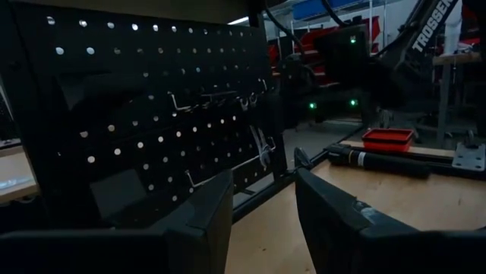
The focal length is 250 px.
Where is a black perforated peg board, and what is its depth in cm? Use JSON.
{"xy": [100, 52], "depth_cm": 30.6}
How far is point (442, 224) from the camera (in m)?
0.386
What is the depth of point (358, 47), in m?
0.335
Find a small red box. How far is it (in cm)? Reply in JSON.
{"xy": [387, 140], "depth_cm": 67.6}
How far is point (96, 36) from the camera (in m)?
0.303
